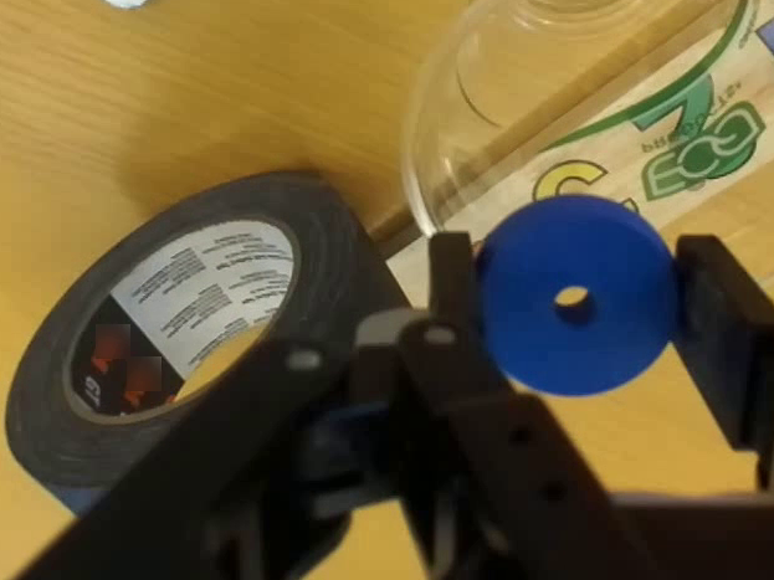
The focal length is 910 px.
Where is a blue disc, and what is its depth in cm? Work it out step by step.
Location: (575, 241)
Endpoints: (566, 195), (590, 395)
Apparent span = sqrt((590 - 566)**2 + (395 - 195)**2) = 201 px
Actual span ~ 3.6 cm
Distance from the camera = focal length * actual span / apparent span = 910 * 3.6 / 201 = 16.3 cm
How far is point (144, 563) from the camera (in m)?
0.085
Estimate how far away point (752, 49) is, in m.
0.278
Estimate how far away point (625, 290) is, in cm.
16.0
